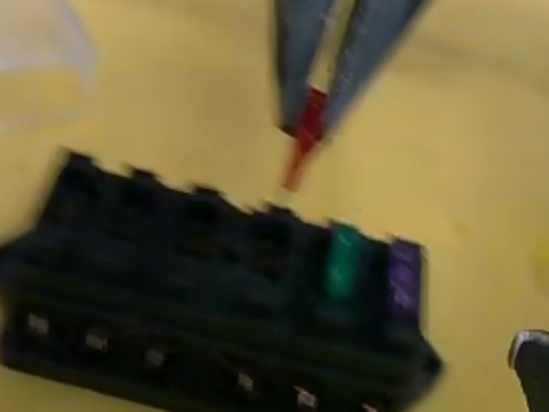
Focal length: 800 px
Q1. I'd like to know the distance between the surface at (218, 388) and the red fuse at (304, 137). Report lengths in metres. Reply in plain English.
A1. 0.061 m

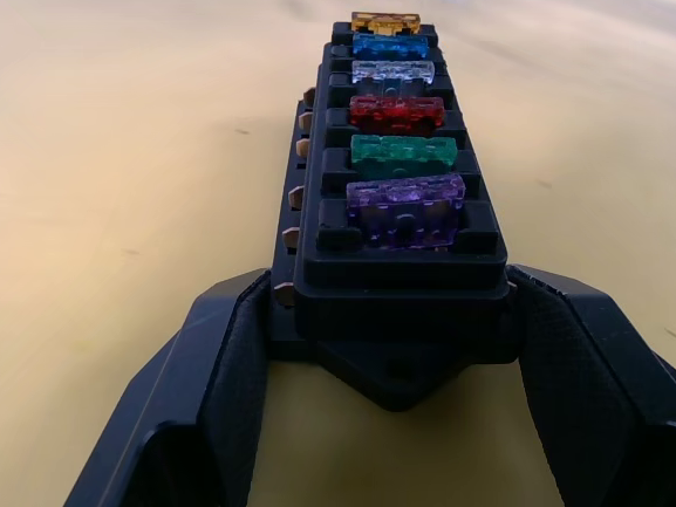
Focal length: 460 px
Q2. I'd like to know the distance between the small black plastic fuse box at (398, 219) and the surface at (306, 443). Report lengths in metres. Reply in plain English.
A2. 0.046 m

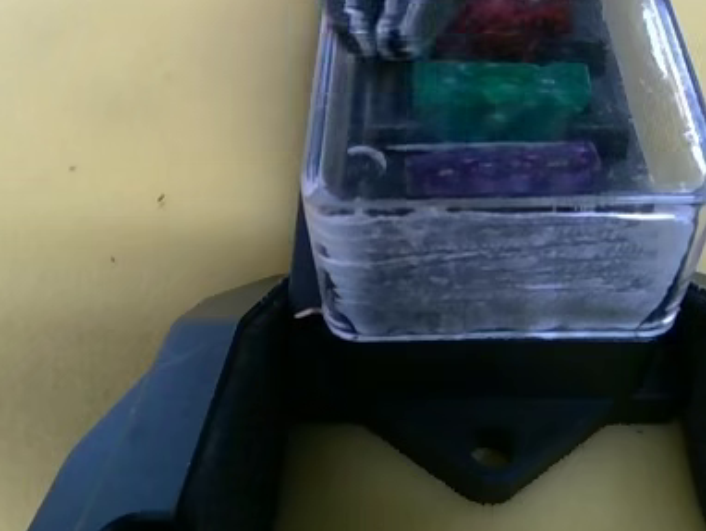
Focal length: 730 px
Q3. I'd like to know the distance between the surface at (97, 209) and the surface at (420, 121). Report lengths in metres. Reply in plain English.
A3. 0.060 m

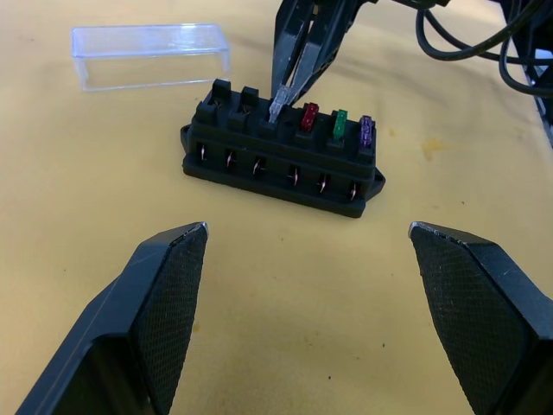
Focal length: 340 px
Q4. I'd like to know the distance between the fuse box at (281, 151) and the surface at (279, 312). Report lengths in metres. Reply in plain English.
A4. 0.077 m

